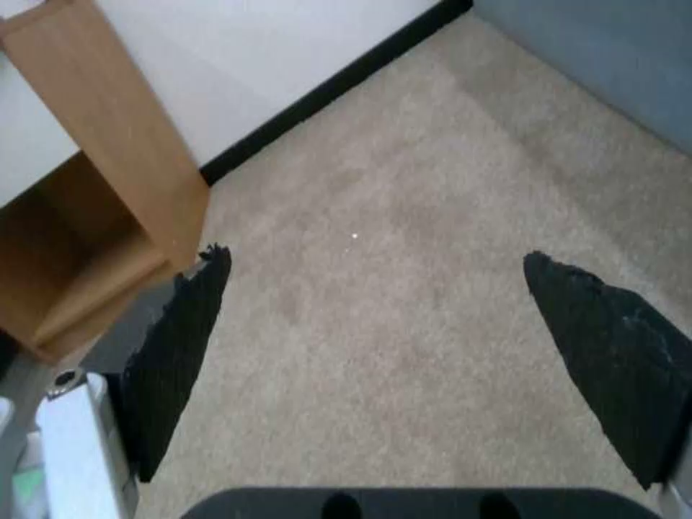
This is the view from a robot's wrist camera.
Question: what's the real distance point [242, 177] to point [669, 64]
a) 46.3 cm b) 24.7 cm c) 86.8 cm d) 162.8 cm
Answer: c) 86.8 cm

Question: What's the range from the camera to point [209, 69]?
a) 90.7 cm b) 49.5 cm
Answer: a) 90.7 cm

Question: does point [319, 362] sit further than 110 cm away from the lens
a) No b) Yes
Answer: a) No

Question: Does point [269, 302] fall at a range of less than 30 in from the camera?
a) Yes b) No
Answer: a) Yes

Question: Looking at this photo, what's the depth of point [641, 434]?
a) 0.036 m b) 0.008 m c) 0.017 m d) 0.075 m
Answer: d) 0.075 m

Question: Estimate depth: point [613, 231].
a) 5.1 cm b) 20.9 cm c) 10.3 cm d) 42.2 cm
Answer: d) 42.2 cm

